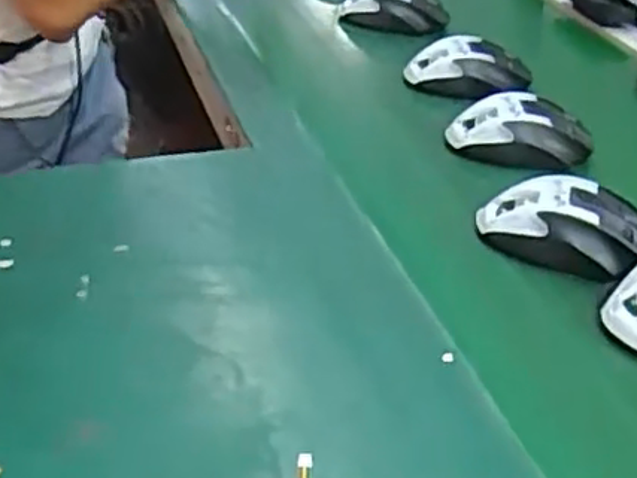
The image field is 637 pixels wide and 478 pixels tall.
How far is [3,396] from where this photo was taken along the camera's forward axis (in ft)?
1.49

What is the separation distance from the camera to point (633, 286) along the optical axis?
53.8cm

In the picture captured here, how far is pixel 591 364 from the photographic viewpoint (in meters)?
0.54

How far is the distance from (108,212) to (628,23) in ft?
2.20

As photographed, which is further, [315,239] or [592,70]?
[592,70]

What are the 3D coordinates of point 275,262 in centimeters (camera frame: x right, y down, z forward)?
(-2.6, 1.4, 56.1)

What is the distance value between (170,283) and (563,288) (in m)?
0.25

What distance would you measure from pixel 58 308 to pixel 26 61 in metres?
0.64

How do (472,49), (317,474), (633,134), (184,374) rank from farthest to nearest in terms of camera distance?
(633,134) → (472,49) → (184,374) → (317,474)

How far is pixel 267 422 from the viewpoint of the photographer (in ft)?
1.48

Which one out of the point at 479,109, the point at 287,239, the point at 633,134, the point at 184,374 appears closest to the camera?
the point at 184,374

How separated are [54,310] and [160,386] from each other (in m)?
0.09

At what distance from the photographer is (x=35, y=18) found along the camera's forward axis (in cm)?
97.1

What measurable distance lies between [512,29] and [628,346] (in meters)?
0.83

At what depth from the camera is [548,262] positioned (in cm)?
60.0

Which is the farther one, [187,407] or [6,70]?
[6,70]

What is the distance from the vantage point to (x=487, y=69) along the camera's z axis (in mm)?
817

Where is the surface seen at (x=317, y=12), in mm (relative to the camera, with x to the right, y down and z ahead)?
(-2, -263, 1022)

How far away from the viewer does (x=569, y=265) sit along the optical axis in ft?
1.95

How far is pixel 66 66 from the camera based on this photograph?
108.7 centimetres

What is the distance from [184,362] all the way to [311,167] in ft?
0.87

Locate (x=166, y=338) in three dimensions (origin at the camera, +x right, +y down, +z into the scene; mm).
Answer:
(-81, 52, 498)
